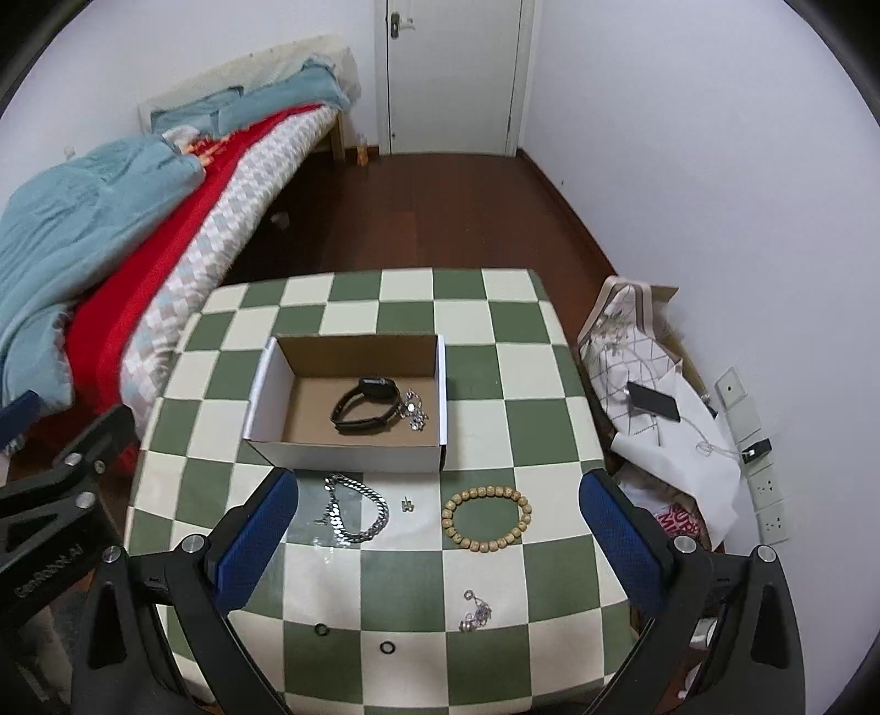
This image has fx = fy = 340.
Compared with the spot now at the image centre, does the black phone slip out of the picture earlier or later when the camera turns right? later
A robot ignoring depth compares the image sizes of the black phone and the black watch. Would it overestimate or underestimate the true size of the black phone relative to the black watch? underestimate
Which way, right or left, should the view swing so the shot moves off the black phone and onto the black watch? left
